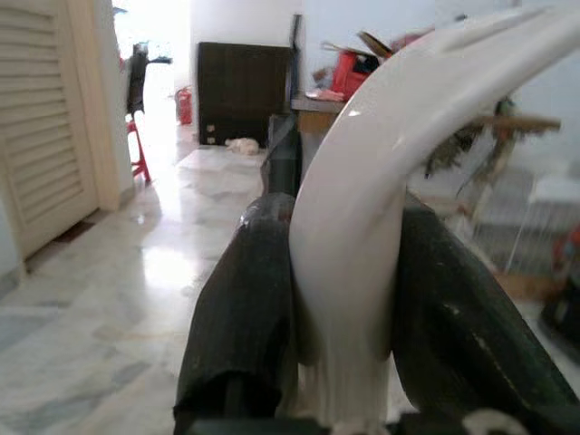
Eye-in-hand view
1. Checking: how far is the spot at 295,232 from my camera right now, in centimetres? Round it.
7cm
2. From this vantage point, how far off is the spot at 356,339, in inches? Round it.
3in
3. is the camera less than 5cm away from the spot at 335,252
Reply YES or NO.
NO
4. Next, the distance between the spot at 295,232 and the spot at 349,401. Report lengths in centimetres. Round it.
4cm
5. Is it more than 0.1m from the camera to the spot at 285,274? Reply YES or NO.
NO
